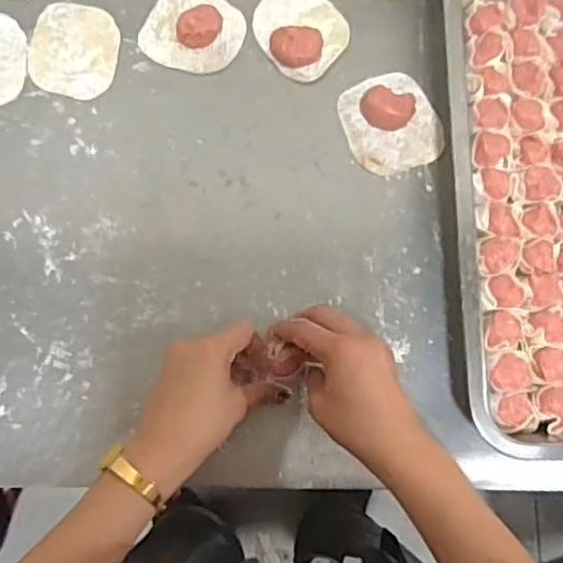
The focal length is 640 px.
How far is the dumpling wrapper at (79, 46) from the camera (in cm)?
54.8
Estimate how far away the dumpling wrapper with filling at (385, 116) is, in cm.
52.3
